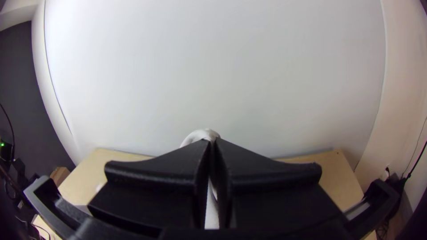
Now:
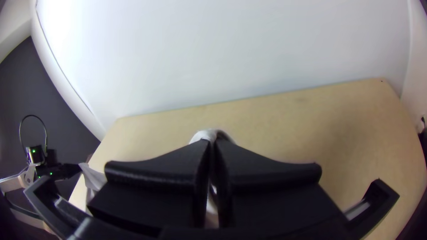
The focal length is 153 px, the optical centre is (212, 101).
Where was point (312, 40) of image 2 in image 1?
[283, 123]
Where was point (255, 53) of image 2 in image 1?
[235, 128]
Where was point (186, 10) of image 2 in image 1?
[187, 82]
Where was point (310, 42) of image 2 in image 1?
[281, 124]
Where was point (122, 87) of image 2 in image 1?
[111, 123]
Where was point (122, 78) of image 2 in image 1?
[113, 115]
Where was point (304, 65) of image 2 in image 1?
[272, 140]
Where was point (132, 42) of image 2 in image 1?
[132, 90]
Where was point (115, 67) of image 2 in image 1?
[109, 104]
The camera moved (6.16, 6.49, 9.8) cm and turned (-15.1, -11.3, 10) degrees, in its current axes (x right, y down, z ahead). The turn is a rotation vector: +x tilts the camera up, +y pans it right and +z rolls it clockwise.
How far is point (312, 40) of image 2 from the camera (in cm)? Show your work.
Same point in image 1: (283, 123)
Lens distortion: too large to triangulate
Estimated depth: about 30.6 cm
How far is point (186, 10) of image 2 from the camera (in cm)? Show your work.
Same point in image 1: (187, 82)
Lens distortion: too large to triangulate
Estimated depth: about 34.1 cm
